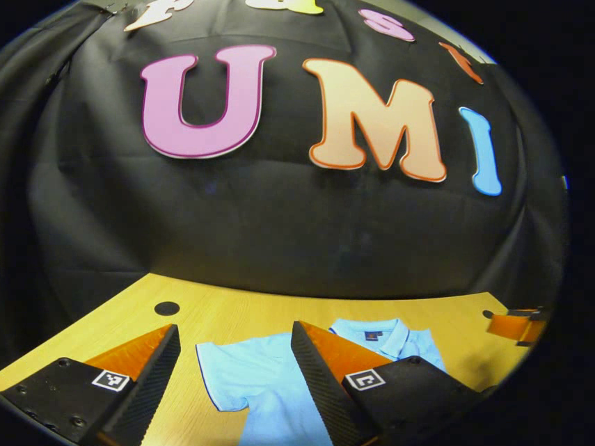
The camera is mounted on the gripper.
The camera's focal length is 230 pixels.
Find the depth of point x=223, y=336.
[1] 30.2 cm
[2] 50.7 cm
1

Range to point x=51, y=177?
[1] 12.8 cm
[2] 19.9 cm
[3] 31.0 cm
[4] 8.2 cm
3

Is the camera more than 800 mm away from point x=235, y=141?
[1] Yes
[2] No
2

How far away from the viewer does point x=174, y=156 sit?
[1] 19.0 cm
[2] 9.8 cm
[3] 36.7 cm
3

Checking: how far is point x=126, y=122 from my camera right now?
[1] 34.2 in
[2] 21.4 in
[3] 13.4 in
3

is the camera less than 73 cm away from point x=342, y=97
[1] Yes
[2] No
1

